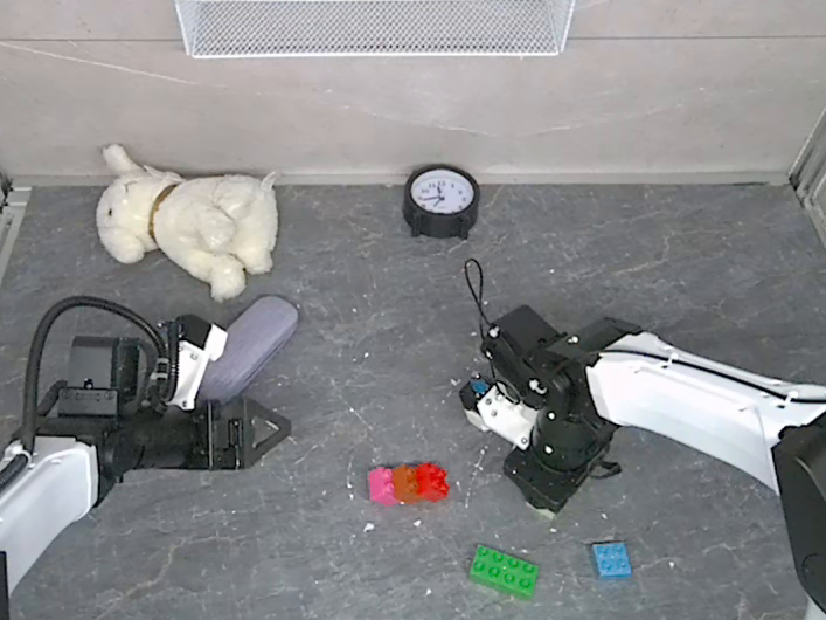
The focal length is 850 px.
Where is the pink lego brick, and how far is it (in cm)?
(380, 486), 90.3 cm
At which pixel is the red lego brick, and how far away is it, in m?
(431, 482), 0.908 m
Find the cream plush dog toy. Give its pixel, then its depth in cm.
(219, 228), 103.2 cm
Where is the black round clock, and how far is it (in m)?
(442, 200), 1.174 m
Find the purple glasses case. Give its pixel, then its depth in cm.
(256, 328), 103.7 cm
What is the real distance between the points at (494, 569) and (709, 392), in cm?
37.1
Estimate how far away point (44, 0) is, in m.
1.041
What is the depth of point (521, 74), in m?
1.123
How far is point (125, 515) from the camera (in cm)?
91.9
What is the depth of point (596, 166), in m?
1.263
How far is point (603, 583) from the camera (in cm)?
86.9
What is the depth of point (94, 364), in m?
0.725
